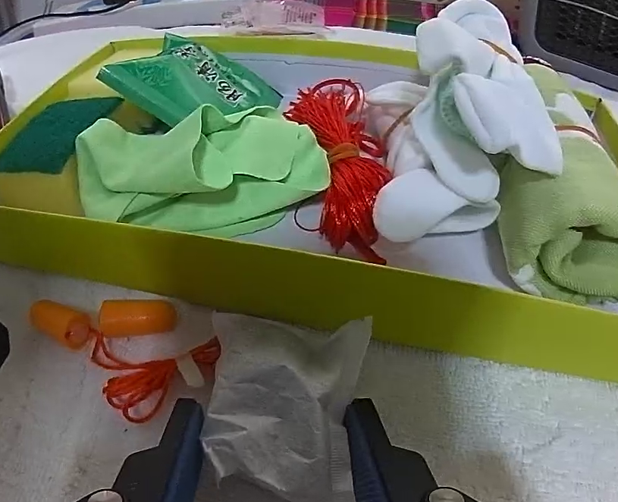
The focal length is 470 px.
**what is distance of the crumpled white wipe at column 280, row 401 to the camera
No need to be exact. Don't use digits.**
four inches

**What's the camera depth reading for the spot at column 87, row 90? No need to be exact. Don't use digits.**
eight inches

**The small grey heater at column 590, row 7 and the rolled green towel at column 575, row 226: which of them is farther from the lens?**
the small grey heater

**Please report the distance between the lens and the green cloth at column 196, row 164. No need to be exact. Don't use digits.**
six inches

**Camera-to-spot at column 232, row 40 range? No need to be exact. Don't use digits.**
nine inches

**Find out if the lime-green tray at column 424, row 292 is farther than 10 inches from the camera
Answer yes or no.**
no

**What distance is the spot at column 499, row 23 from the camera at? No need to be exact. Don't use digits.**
six inches

